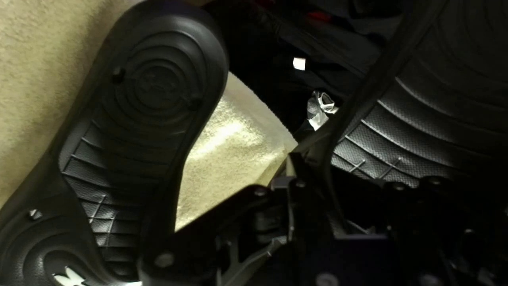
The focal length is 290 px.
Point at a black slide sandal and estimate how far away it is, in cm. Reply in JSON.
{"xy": [90, 207], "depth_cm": 21.9}
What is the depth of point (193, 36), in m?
0.192
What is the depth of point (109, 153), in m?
0.213
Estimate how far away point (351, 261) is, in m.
0.083
